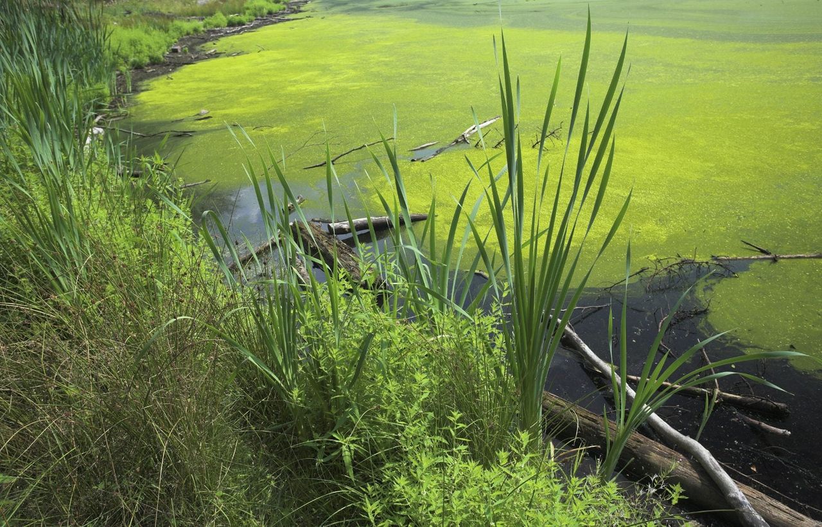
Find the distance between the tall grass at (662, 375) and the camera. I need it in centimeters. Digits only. 348.3
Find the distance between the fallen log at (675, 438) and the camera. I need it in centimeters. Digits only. 445.8
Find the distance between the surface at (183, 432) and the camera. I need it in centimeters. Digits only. 362.4
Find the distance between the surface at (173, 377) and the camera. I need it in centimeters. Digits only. 371.2
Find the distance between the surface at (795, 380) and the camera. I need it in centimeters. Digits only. 512.0
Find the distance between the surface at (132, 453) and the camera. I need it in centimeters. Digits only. 364.5
